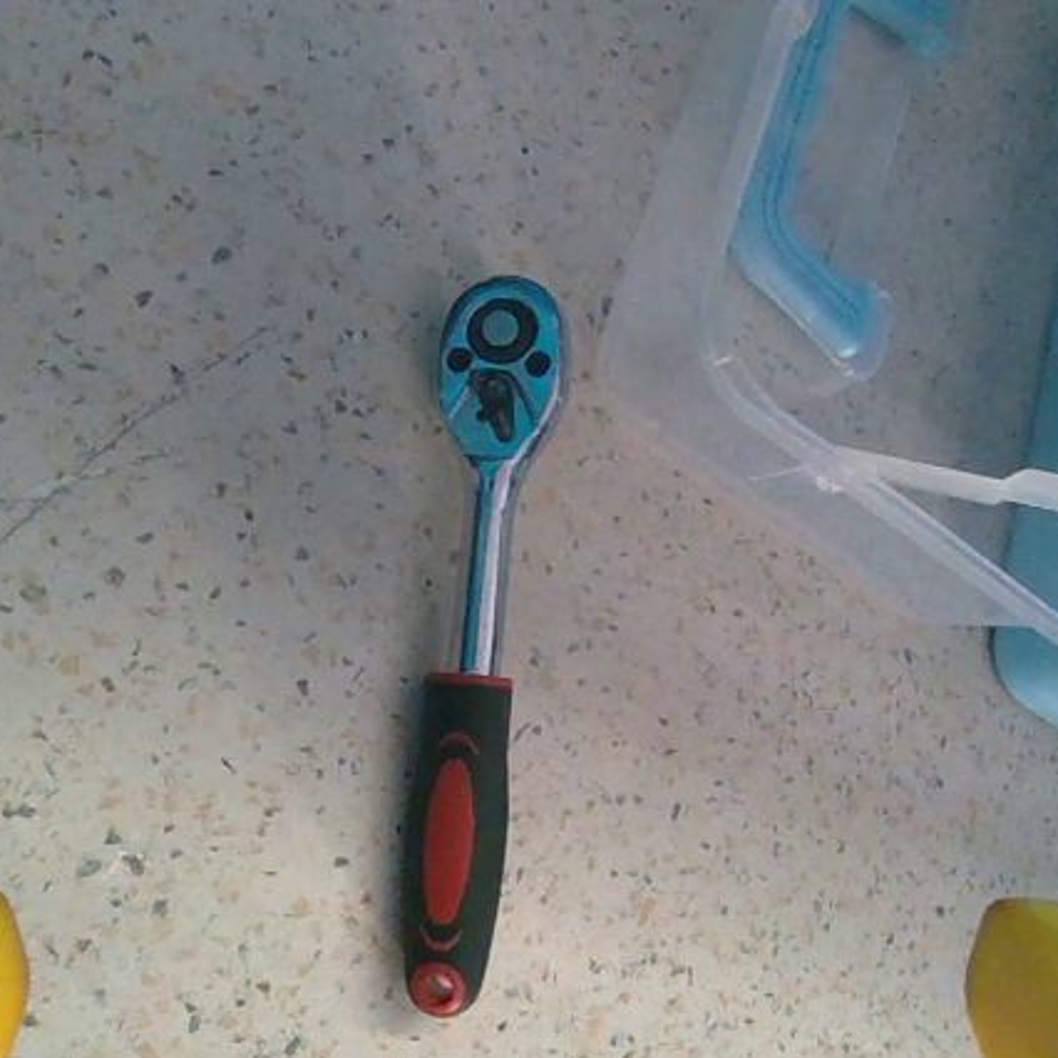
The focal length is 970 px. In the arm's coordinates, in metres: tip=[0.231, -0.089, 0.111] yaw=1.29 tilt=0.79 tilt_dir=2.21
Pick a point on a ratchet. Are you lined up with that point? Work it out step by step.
Ratchet: pixel (475, 646)
Spot straight below the gripper: (209, 837)
Gap right in the picture ~ 0.048 m
Gap up in the picture ~ 0.036 m
Picture right, in the arm's axes = (cos(yaw), sin(yaw)) = (cos(1.29), sin(1.29)) = (0.277, 0.961)
Picture up, in the arm's axes = (-sin(yaw), cos(yaw)) = (-0.961, 0.277)
Move = gap right * picture right + gap up * picture up = 0.048 * (0.277, 0.961) + 0.036 * (-0.961, 0.277) = (-0.021, 0.056) m
Target = tip + move = (0.231, -0.089) + (-0.021, 0.056) = (0.210, -0.033) m
Distance to move = sqrt((-0.021)**2 + 0.056**2) = 0.060 m
Lined up (within 0.02 m)? 0.060 >= 0.02, so no
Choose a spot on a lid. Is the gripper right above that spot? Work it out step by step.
Lid: pixel (853, 423)
Spot straight below the gripper: (209, 837)
Gap right in the picture ~ 0.179 m
Gap up in the picture ~ 0.107 m
Picture right, in the arm's axes = (cos(yaw), sin(yaw)) = (cos(1.29), sin(1.29)) = (0.277, 0.961)
Picture up, in the arm's axes = (-sin(yaw), cos(yaw)) = (-0.961, 0.277)
Move = gap right * picture right + gap up * picture up = 0.179 * (0.277, 0.961) + 0.107 * (-0.961, 0.277) = (-0.053, 0.202) m
Target = tip + move = (0.231, -0.089) + (-0.053, 0.202) = (0.178, 0.113) m
Distance to move = sqrt((-0.053)**2 + 0.202**2) = 0.209 m
Lined up (within 0.02 m)? 0.209 >= 0.02, so no
